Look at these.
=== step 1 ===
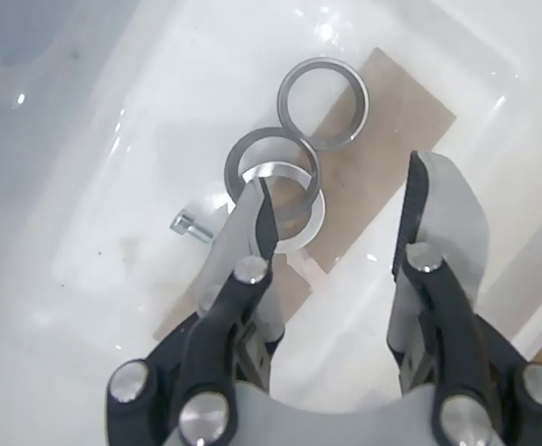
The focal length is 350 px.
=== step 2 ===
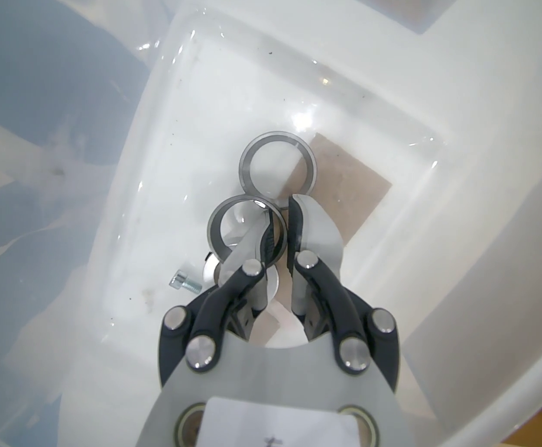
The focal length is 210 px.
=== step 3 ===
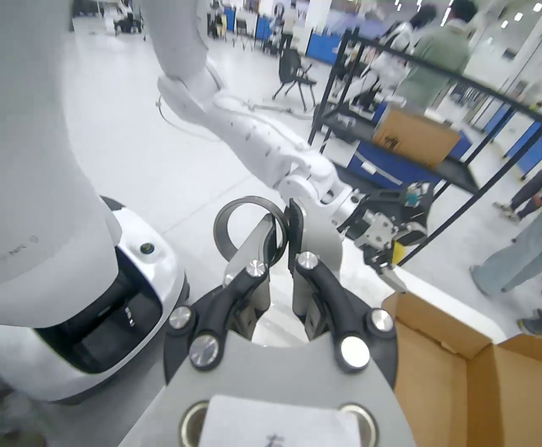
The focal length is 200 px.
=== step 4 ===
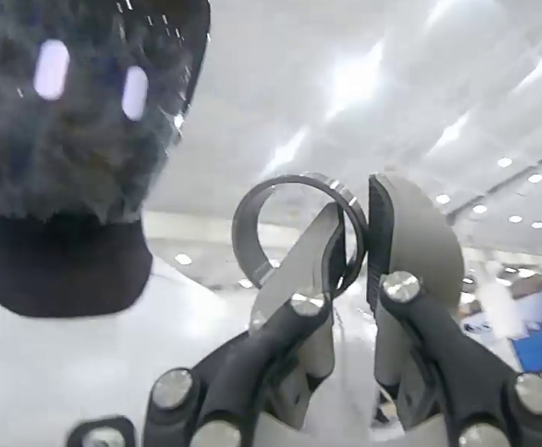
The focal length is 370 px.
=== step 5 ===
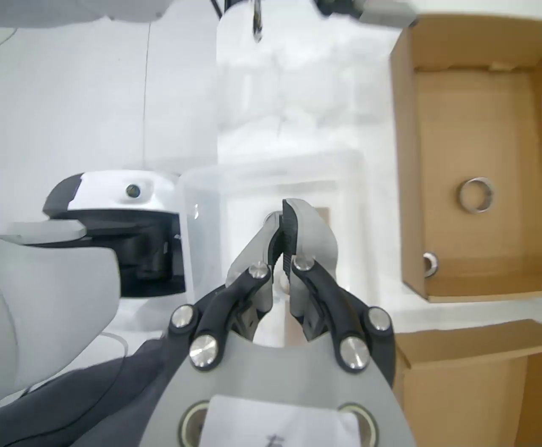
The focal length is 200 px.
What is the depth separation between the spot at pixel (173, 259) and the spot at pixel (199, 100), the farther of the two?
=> 0.278 m.
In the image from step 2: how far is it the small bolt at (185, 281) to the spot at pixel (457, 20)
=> 0.235 m.
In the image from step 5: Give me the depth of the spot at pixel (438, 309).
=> 0.275 m.
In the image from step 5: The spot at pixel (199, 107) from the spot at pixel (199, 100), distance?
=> 0.038 m.
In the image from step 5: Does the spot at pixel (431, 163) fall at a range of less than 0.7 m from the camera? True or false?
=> True.
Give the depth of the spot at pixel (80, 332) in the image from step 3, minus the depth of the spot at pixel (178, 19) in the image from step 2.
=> 0.472 m.
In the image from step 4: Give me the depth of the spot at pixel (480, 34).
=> 3.599 m.
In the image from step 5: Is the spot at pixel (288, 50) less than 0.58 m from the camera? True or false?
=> True.
